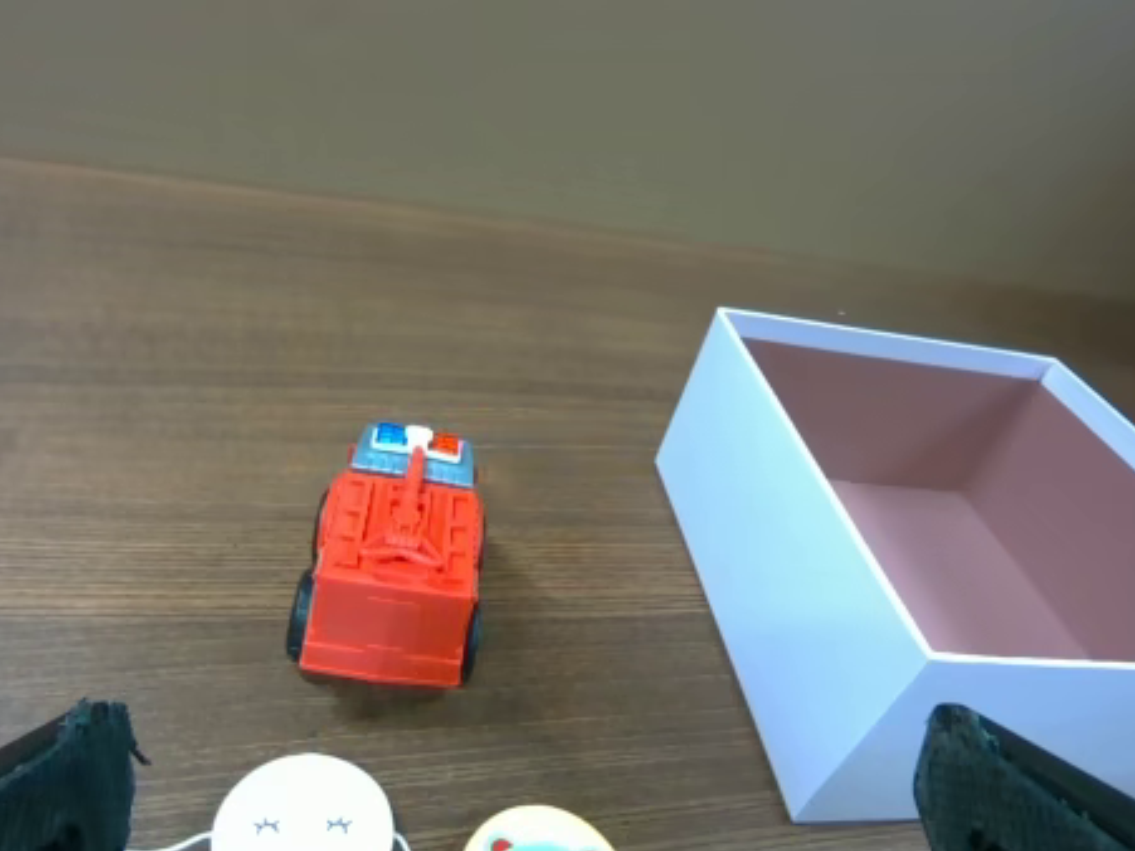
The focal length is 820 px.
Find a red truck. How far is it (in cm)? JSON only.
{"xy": [393, 560], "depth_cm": 23.5}
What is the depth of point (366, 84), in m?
0.544
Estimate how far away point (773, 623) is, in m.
0.294
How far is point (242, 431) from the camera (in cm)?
36.5
